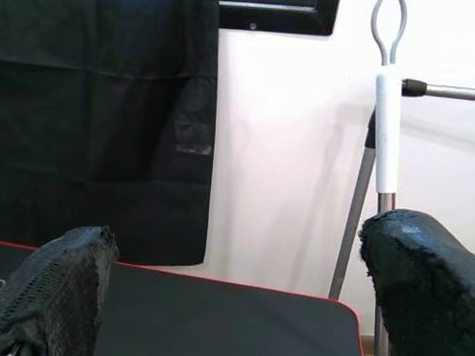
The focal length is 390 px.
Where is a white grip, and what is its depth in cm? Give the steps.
Location: (387, 81)
Opposite edges: (388, 65), (388, 192)
Apparent span = 192 − 65 = 127 px
Physical span ≈ 14.5 cm
Distance from the camera = focal length × physical span ÷ apparent span = 390 × 14.5 ÷ 127 = 44.5 cm
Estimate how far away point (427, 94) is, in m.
0.624
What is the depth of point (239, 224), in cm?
87.4
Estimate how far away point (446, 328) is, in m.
0.069
